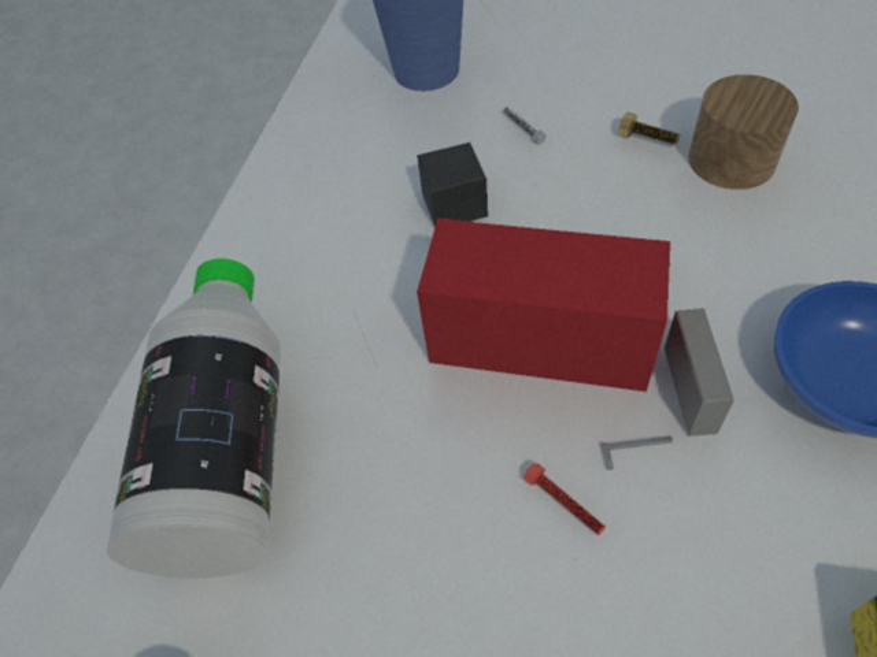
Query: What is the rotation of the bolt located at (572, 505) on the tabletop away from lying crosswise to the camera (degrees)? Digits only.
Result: 45
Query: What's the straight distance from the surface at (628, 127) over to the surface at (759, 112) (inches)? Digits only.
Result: 3.1
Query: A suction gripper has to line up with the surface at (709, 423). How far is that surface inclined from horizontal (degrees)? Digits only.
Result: 90
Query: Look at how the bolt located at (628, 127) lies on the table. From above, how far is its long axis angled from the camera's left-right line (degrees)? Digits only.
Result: 31
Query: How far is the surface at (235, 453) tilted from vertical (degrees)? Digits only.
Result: 43
